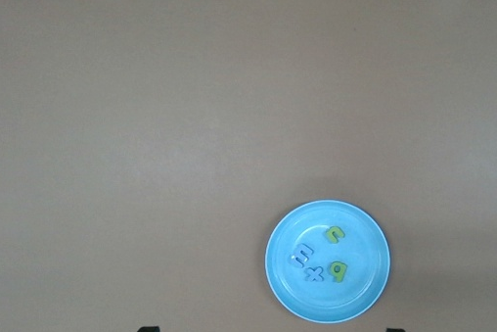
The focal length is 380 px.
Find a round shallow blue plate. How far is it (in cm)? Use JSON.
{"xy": [327, 256], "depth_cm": 62.8}
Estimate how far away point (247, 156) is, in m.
0.631
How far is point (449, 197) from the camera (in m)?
0.624
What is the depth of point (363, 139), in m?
0.625
